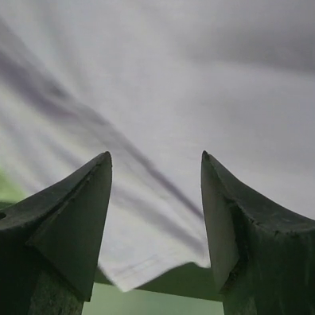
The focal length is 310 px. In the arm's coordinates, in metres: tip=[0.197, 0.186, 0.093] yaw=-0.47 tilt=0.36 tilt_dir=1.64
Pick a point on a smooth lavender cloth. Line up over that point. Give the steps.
Smooth lavender cloth: at (184, 52)
Where the gripper would land: (182, 85)
Offset right in the image ≈ 0.000 m
Offset up in the image ≈ 0.024 m
Image right, in the arm's axes = (cos(yaw), sin(yaw)) = (cos(-0.47), sin(-0.47)) = (0.892, -0.453)
Image up, in the arm's axes = (-sin(yaw), cos(yaw)) = (0.453, 0.892)
Move = offset right × image right + offset up × image up = 0.000 × (0.892, -0.453) + 0.024 × (0.453, 0.892) = (0.011, 0.021) m
Target = tip + move = (0.197, 0.186) + (0.011, 0.021) = (0.208, 0.207) m
Distance to move = √(0.011² + 0.021²) = 0.024 m
Lined up to begin with (within 0.02 m)? 0.024 ≥ 0.02, so no
